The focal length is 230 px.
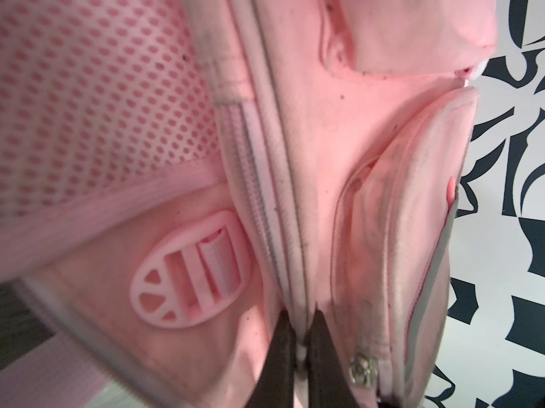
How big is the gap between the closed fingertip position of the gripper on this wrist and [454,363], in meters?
0.712

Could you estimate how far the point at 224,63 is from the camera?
0.171ft

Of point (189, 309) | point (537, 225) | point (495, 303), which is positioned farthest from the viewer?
point (495, 303)

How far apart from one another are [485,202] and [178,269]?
0.651m

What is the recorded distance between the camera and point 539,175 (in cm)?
40.7

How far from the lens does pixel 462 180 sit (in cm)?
50.0

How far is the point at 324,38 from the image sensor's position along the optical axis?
6.3 cm

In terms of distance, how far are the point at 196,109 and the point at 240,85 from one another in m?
0.016

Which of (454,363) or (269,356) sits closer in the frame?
(269,356)

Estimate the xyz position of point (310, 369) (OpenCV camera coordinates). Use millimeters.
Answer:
(12, 46, 69)

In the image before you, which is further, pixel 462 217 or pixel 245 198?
pixel 462 217

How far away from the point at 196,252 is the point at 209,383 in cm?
5.0

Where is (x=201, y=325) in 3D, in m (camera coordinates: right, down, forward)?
(-0.025, 0.041, 0.087)

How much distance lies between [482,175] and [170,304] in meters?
0.656

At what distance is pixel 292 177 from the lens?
6.8 centimetres

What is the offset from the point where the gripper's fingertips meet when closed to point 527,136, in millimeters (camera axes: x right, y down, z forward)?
(522, -180, 321)

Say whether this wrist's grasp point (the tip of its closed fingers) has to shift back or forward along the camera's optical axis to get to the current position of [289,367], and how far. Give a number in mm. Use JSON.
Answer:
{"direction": "back", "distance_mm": 28}

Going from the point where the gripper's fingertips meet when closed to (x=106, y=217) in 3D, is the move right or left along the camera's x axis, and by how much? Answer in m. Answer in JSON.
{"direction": "left", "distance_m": 0.049}

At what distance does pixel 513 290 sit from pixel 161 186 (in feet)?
2.295

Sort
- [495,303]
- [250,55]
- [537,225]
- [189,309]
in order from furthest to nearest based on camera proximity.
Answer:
1. [495,303]
2. [537,225]
3. [189,309]
4. [250,55]

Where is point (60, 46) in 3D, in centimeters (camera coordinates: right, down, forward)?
(-4.0, -2.8, 4.7)

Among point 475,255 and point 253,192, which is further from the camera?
point 475,255

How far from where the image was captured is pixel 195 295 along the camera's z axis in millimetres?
82

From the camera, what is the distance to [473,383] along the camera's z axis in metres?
0.512

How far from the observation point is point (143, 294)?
0.075m

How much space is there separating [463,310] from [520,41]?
22.68 inches

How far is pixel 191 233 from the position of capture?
75mm
